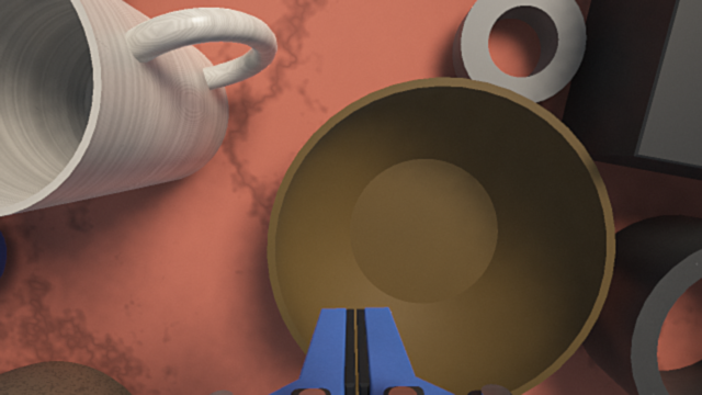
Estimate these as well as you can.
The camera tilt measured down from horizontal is 83 deg.
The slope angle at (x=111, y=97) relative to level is 90 deg.
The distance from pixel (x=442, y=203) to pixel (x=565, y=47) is 92mm.
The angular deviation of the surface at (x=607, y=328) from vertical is 0 deg.
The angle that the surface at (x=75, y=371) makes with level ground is 75 deg.
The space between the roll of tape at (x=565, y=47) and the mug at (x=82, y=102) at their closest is 84mm.
